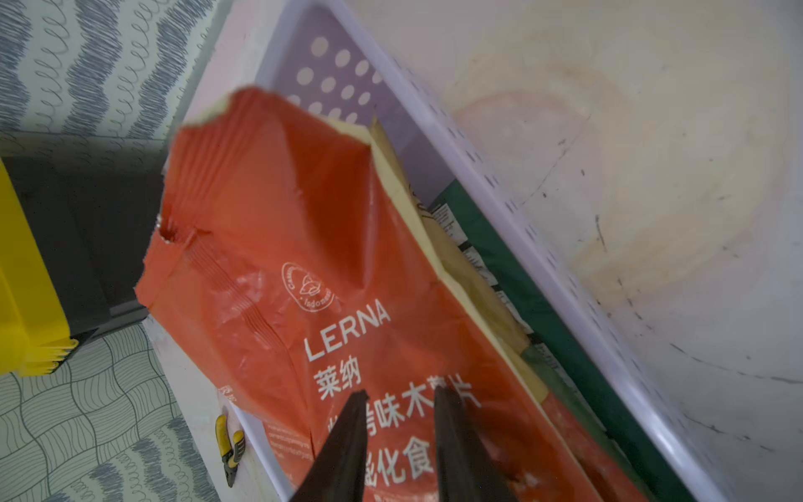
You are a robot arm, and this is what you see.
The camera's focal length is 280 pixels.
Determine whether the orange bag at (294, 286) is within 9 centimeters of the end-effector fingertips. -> Yes.
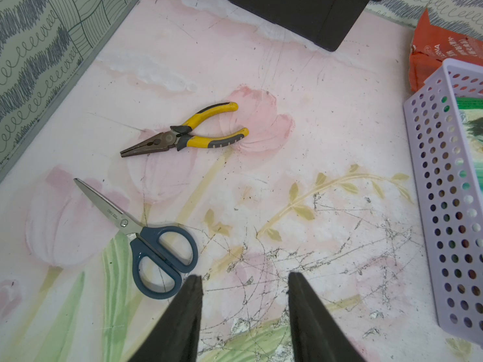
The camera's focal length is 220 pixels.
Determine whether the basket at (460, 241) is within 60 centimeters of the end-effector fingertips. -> Yes.
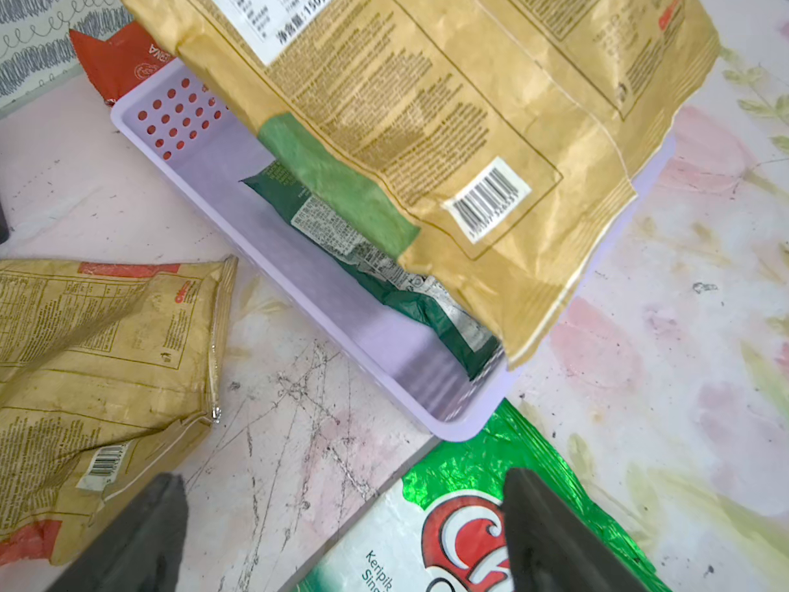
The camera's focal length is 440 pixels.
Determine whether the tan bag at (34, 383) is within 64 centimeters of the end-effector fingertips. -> Yes.
